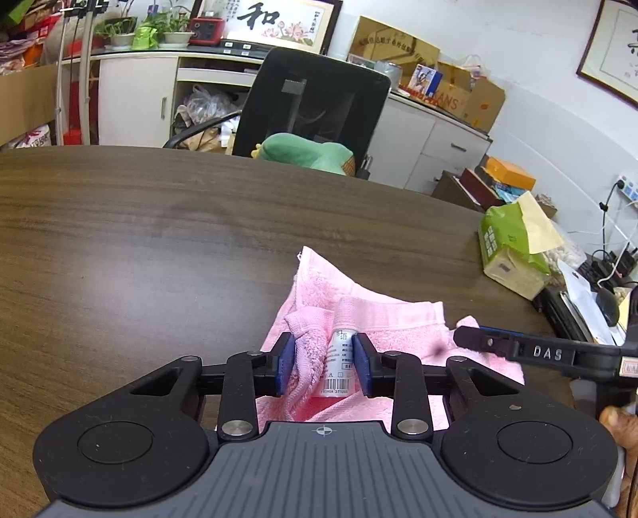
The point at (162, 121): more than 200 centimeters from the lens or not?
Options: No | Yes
No

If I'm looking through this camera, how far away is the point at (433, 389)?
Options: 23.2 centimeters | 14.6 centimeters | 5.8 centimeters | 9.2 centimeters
9.2 centimeters

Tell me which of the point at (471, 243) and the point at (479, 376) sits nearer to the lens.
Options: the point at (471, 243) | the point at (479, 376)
the point at (479, 376)

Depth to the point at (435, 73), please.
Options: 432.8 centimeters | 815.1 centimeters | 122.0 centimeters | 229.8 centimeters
122.0 centimeters

